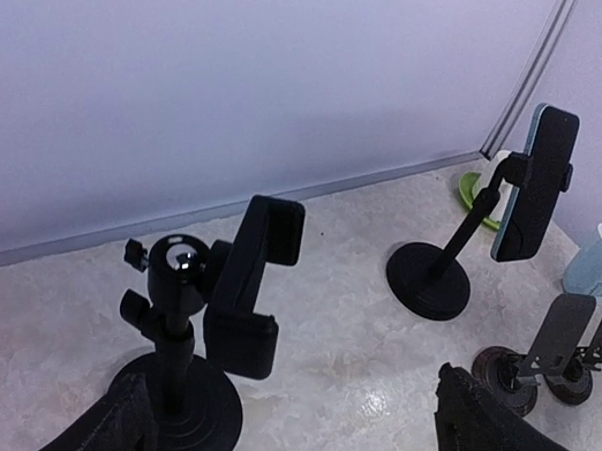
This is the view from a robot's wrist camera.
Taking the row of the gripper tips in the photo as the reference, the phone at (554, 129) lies above it.
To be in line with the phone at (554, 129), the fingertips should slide 8.9 inches right.
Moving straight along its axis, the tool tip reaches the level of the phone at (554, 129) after 8.9 inches.
